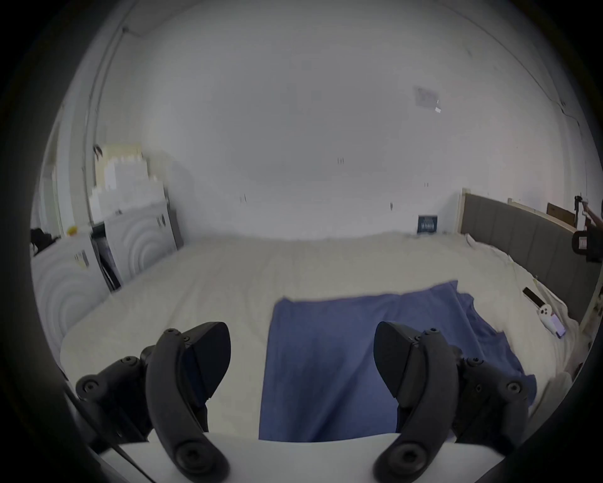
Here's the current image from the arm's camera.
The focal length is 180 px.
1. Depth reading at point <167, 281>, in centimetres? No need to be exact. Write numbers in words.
Sixty-three centimetres
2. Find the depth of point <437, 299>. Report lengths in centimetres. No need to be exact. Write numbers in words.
Forty-four centimetres
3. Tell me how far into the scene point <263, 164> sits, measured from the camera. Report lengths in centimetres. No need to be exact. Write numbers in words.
One hundred four centimetres
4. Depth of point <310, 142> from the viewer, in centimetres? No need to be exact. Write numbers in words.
Ninety-eight centimetres
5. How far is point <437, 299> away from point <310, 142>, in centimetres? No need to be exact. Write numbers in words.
One hundred three centimetres
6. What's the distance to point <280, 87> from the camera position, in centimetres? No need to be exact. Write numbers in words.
Eighty-five centimetres
